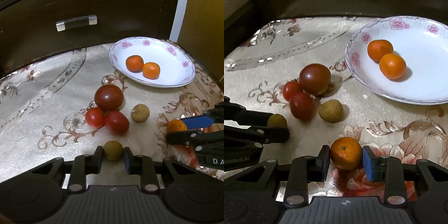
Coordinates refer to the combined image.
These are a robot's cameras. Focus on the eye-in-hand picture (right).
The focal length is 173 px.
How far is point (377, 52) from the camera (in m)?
0.21
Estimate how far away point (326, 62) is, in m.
0.27
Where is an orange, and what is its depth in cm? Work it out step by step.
Pixel: (345, 153)
Edge pixels: (346, 136), (346, 170)
Size in the image = 170 − 136 = 34 px
Physical size ≈ 2.8 cm
Depth = focal length × physical size ÷ size in the image = 173 × 2.8 ÷ 34 = 14.2 cm
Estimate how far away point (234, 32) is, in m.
0.36
